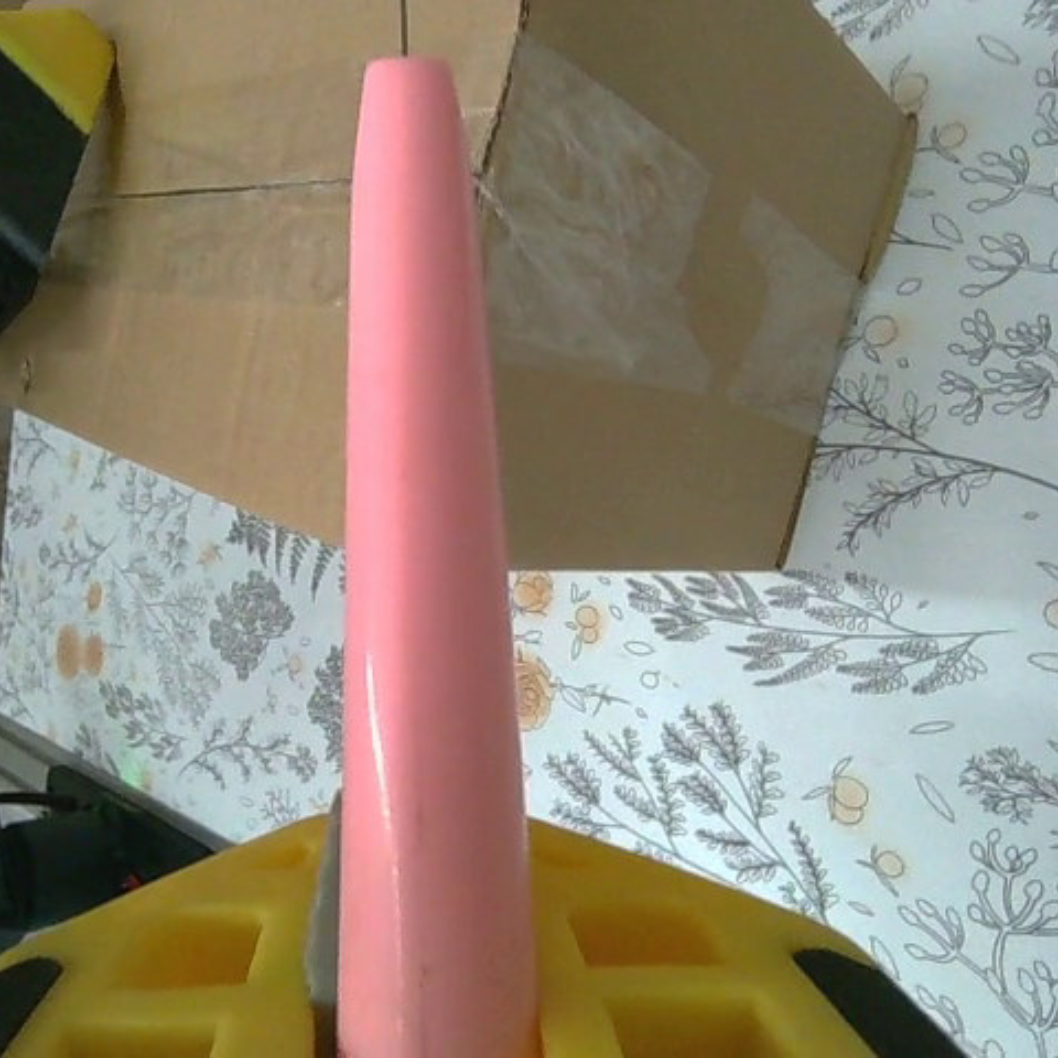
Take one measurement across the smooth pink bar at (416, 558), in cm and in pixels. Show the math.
Real span ≈ 1.1 cm
Opposite edges: (349, 558), (505, 558)
Span in the image = 505 - 349 = 156 px
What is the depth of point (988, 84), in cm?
23.1
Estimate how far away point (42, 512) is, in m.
0.657
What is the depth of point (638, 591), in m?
0.297
